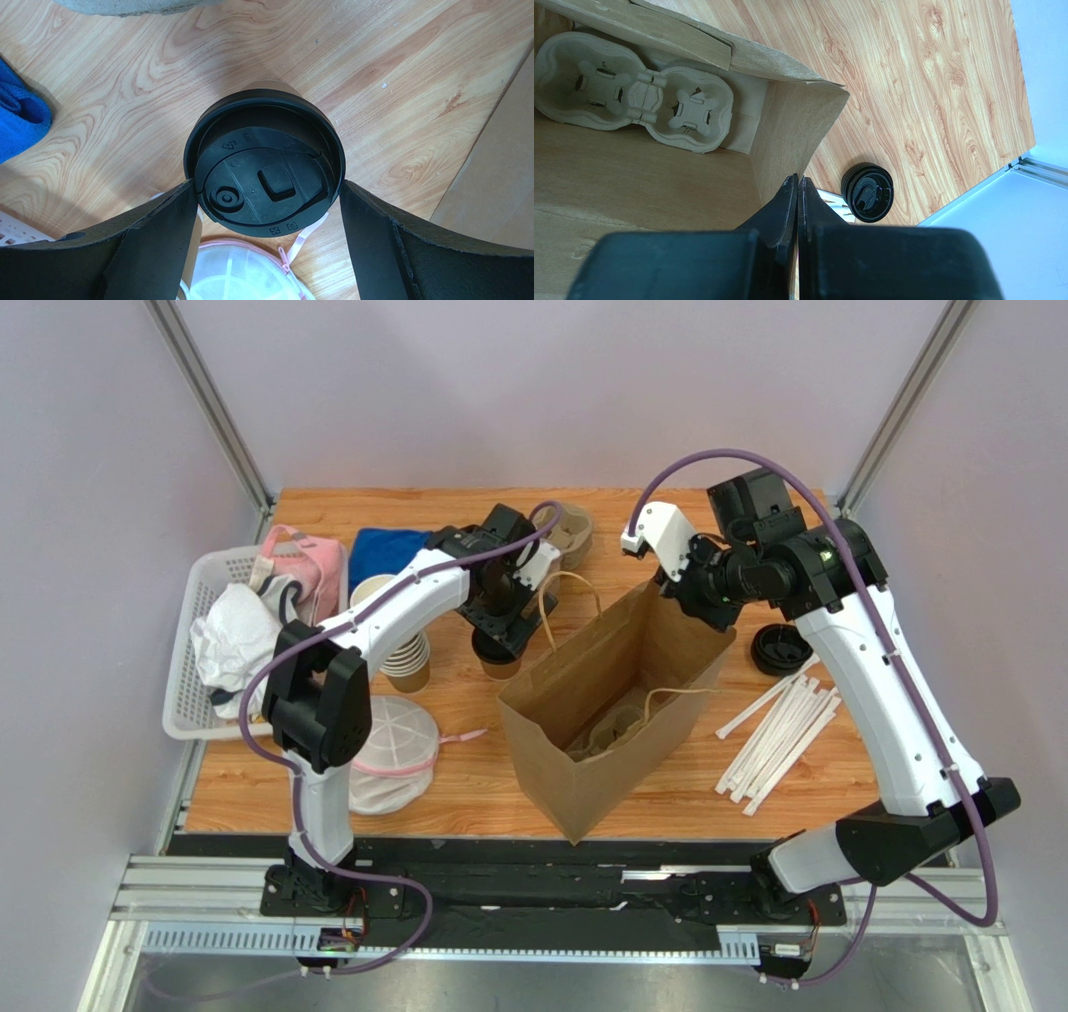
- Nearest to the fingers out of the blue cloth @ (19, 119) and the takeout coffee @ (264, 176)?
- The takeout coffee.
